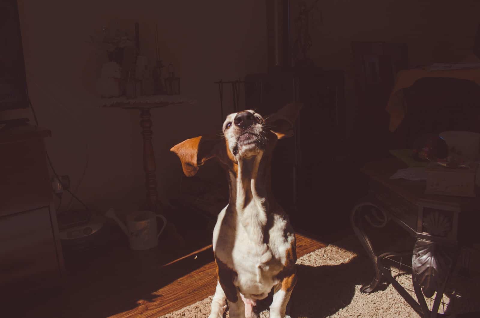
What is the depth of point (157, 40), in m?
2.330
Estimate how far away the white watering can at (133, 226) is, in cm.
227.3
